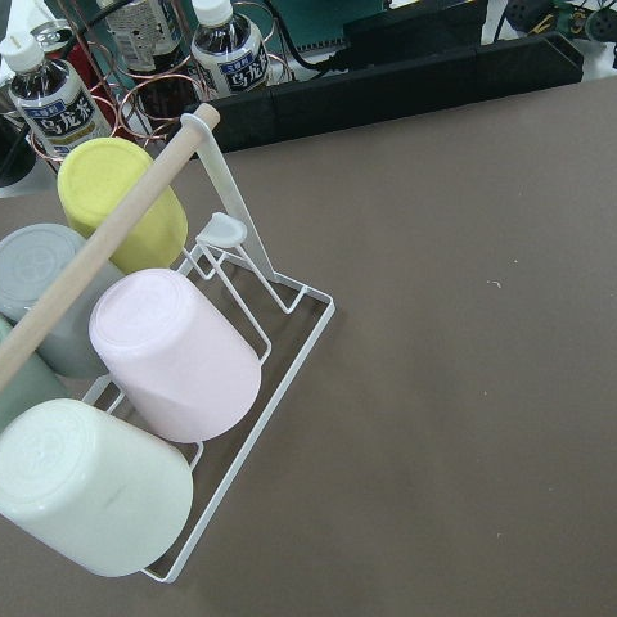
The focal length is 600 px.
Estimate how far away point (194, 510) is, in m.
0.404
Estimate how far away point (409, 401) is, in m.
0.428
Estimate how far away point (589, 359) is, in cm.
43.0
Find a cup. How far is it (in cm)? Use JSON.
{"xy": [178, 359], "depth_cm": 29.5}
